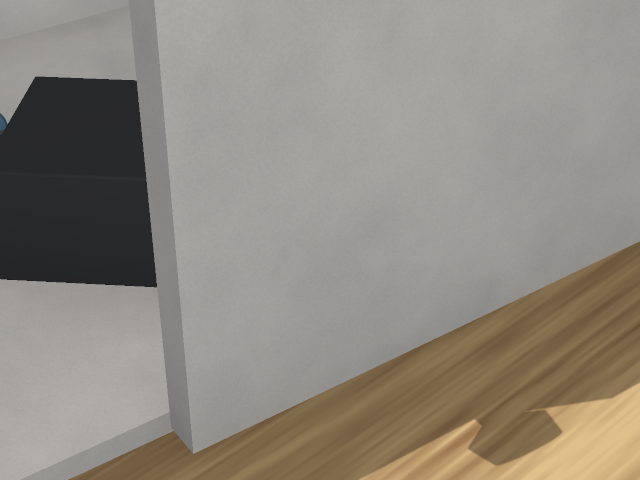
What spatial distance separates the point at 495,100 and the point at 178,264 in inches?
4.50

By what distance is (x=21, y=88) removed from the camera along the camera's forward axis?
552mm

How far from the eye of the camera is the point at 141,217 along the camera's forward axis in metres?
0.41

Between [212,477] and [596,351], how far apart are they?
141 mm

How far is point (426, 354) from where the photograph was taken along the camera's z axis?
1.364 feet

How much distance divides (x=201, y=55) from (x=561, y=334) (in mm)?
185

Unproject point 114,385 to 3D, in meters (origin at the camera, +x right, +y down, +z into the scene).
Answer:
(-0.066, 0.047, 0.390)

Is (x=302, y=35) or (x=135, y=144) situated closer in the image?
(x=302, y=35)

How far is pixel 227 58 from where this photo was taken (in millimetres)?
307

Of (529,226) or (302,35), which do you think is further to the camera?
(529,226)

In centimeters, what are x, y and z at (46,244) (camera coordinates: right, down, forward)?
(-9.6, 0.2, 42.4)

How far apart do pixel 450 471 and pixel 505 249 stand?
8.5 centimetres

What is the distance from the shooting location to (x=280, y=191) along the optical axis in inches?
13.40

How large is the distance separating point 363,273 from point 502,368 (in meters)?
0.07

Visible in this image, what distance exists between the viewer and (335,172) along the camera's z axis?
0.35 metres

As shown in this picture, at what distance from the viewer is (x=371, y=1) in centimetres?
32.6

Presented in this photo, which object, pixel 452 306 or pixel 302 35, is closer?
pixel 302 35

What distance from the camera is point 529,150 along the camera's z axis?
15.64 inches

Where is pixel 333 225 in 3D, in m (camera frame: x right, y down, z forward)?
(0.004, -0.004, 0.360)

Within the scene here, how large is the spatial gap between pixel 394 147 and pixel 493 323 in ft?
0.32

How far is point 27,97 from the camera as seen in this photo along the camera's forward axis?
450 millimetres
